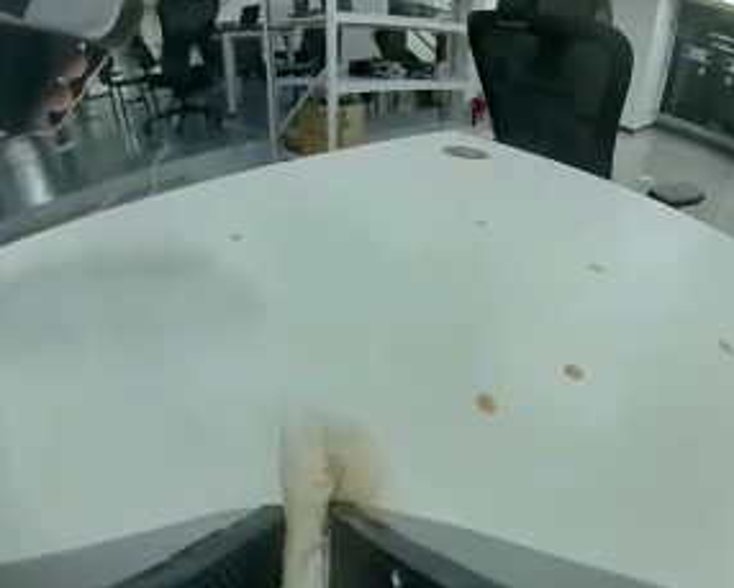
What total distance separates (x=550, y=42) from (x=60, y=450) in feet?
3.318

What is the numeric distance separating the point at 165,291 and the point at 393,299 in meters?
0.135

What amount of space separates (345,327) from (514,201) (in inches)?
9.31

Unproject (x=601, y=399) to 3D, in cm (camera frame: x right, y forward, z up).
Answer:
(10.9, 16.4, -4.6)

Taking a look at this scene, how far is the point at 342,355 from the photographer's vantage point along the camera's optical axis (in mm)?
178

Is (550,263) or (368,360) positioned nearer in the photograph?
(368,360)

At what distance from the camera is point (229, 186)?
1.156 feet

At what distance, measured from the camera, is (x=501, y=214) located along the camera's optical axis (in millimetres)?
322

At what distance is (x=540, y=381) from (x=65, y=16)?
0.250 meters

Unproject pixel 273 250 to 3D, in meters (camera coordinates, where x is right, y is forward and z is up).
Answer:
(-0.062, 0.255, 0.030)

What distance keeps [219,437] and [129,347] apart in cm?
7.8

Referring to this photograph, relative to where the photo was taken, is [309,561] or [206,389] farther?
[206,389]

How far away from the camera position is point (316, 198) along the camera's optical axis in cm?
32.9

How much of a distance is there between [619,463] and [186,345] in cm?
20.0

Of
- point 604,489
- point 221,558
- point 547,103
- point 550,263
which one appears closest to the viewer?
point 221,558

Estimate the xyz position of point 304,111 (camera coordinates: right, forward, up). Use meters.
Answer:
(-0.348, 2.166, 1.084)

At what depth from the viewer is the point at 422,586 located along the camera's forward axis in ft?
0.224

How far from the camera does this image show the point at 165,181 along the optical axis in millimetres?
2030

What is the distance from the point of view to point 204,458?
128 millimetres

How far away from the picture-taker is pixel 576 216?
1.091ft

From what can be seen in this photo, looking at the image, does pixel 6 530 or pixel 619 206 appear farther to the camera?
pixel 619 206

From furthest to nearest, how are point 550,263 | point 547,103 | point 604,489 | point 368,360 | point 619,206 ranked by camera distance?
point 547,103 > point 619,206 > point 550,263 > point 368,360 > point 604,489

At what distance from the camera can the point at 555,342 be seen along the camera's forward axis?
19.4 centimetres
